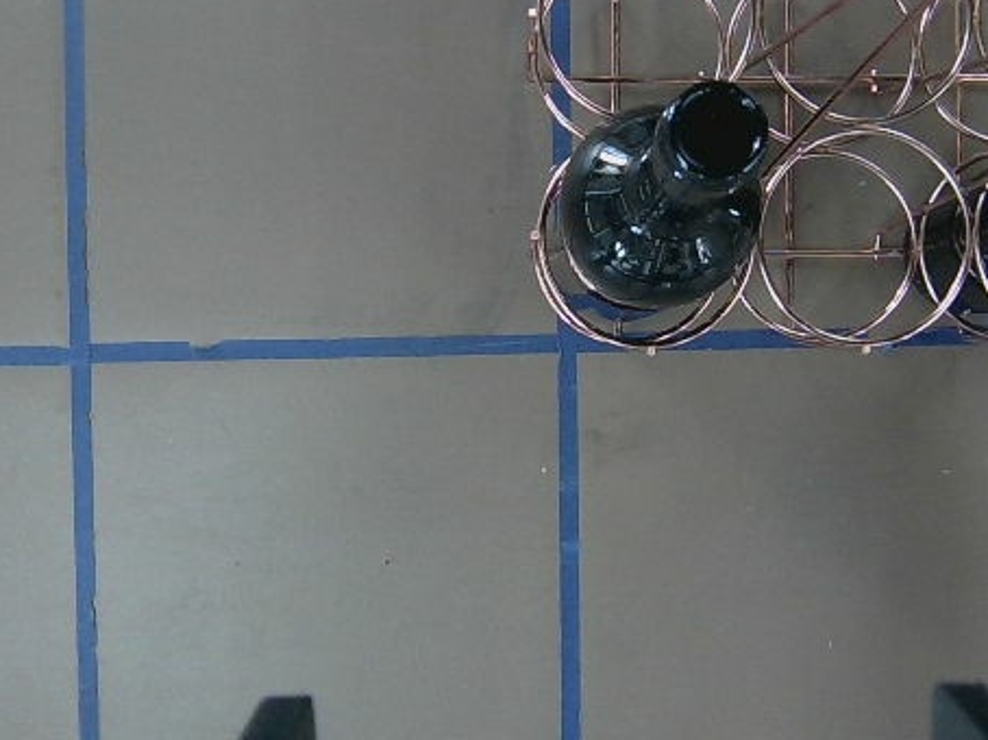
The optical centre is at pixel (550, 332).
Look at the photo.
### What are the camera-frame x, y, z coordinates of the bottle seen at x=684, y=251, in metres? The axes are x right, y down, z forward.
(0.045, -0.027, 0.337)

